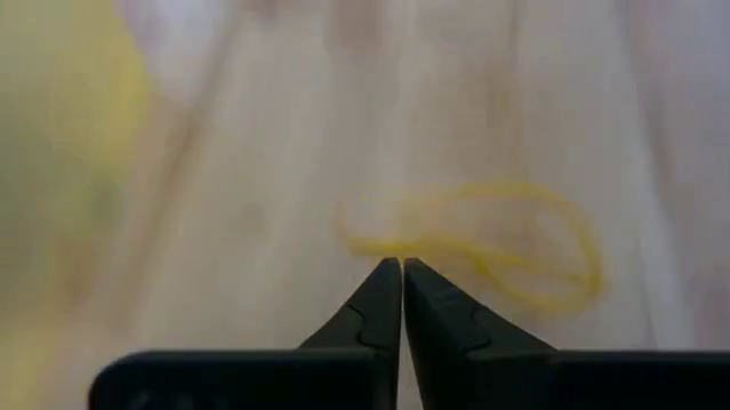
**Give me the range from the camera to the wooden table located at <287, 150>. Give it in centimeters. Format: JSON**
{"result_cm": 14.9}

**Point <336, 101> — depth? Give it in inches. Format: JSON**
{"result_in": 6.3}

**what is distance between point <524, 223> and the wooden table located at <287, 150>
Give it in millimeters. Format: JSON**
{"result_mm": 94}

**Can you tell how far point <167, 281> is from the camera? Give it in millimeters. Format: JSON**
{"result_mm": 127}

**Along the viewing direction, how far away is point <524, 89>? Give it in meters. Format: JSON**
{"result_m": 0.157}

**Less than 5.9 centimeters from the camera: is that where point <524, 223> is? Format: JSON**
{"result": false}

